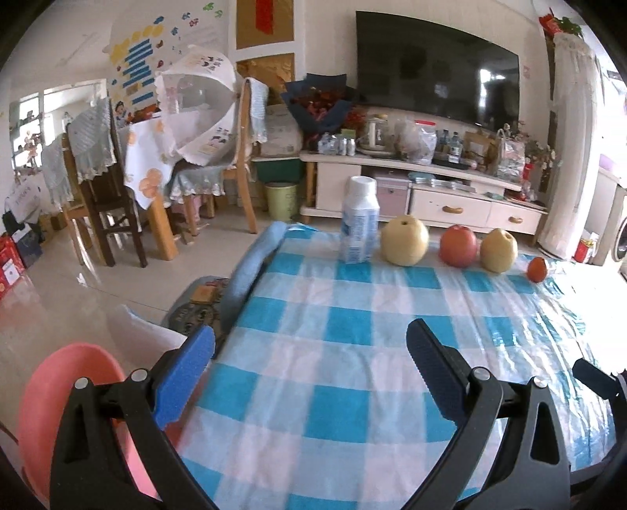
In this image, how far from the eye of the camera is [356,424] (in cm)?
17.5

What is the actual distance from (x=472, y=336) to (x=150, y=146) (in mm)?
1306

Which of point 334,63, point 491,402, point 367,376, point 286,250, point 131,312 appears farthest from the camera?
point 334,63

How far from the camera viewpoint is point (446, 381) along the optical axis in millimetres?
68

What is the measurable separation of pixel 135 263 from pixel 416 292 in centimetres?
148.5

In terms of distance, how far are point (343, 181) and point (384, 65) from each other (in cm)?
82.6

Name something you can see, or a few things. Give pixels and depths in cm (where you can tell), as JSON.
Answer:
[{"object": "pale blue label", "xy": [359, 220], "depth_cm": 34.3}, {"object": "blue-and-white checked plastic cloth", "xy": [332, 353], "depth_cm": 24.5}, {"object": "yellow pear", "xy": [404, 241], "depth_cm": 35.1}, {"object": "small orange-red fruit", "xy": [537, 270]}, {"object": "round pink plastic bin", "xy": [59, 395]}, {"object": "white cabinet", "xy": [423, 189], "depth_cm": 123.3}]

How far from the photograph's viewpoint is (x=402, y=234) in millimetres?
352

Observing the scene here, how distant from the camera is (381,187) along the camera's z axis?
1.248 m

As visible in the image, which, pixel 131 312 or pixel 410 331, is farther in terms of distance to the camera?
pixel 131 312

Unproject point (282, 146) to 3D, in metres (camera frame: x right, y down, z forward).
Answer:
(-0.168, -0.673, 1.366)

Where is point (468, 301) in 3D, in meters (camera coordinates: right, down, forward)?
(0.238, 0.067, 0.300)

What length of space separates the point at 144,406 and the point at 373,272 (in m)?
0.351

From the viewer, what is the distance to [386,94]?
1193mm

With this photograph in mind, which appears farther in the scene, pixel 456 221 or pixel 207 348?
pixel 456 221

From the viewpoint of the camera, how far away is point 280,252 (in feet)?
1.375

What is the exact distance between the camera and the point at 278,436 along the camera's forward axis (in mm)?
165

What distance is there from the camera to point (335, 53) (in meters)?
1.118
